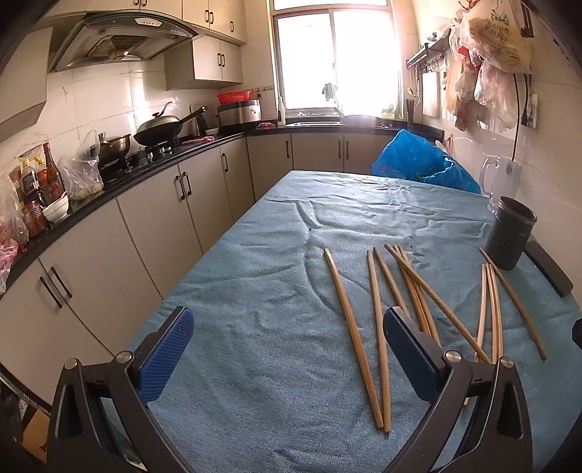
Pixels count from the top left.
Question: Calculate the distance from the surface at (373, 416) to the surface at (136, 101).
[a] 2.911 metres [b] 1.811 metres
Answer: b

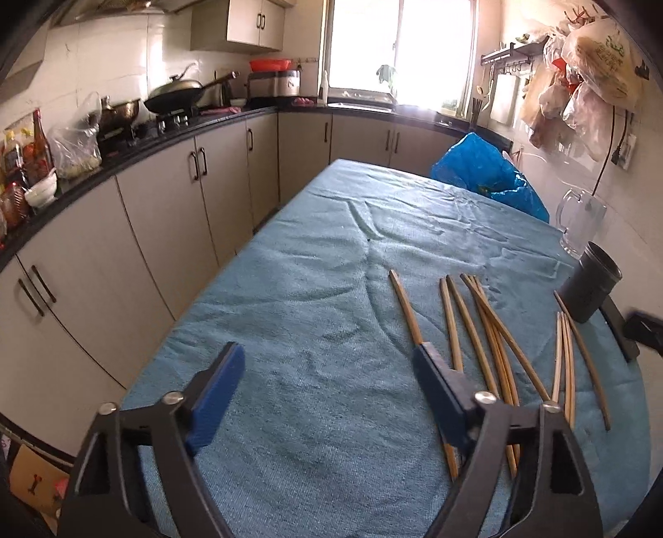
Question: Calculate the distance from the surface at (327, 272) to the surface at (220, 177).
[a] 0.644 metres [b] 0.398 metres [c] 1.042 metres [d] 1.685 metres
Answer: c

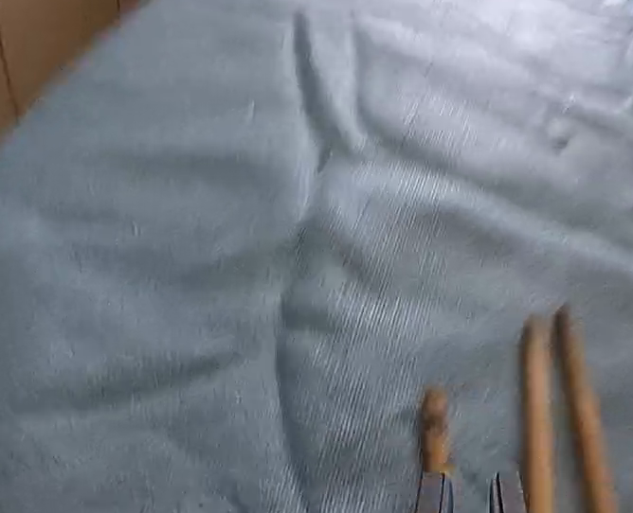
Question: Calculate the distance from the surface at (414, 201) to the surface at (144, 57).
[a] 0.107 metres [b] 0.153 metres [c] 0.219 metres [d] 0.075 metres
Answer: b

